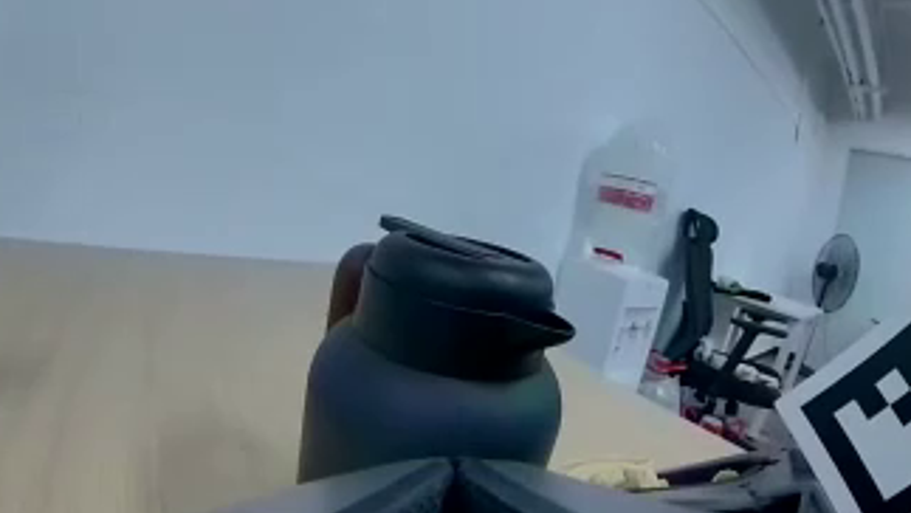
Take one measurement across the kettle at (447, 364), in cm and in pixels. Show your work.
Physical span ~ 12.2 cm
Endpoints: (320, 345), (557, 381)
Apparent span = sqrt((557 - 320)**2 + (381 - 345)**2) = 240 px
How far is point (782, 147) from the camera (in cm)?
279.0
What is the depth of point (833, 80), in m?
3.390
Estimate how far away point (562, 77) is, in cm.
142.0
